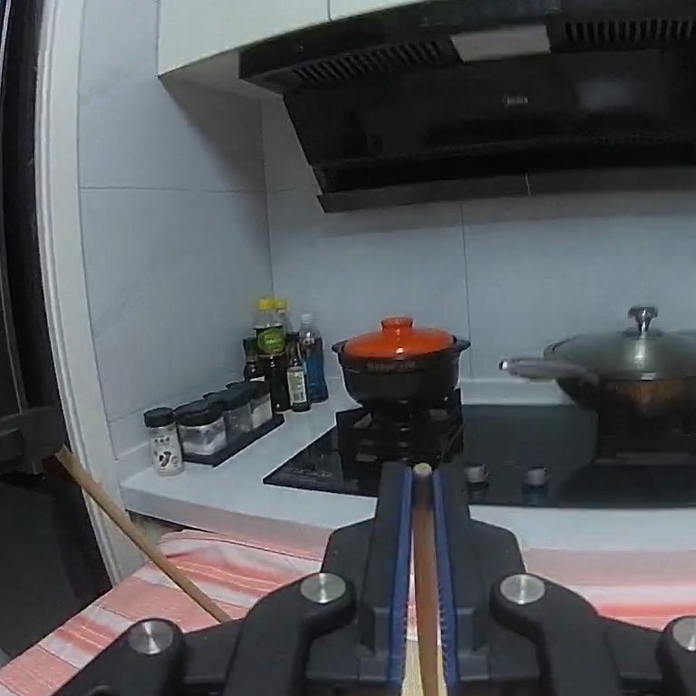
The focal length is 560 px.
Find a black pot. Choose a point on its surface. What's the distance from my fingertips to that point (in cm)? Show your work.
Where the fingertips would meet: pixel (422, 482), depth ≈ 12.9 cm
Black pot: pixel (420, 380), depth ≈ 92.4 cm
Forward = object depth − fingertip depth = 92.4 − 12.9 = 79.5 cm
Right of the fingertips ≈ 0.3 cm
Down from the fingertips ≈ 4.8 cm
Total distance = √(forward² + right² + down²) = √(79.5² + 0.3² + 4.8²) = 79.6 cm
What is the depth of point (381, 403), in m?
0.96
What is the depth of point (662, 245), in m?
1.06
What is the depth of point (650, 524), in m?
0.63
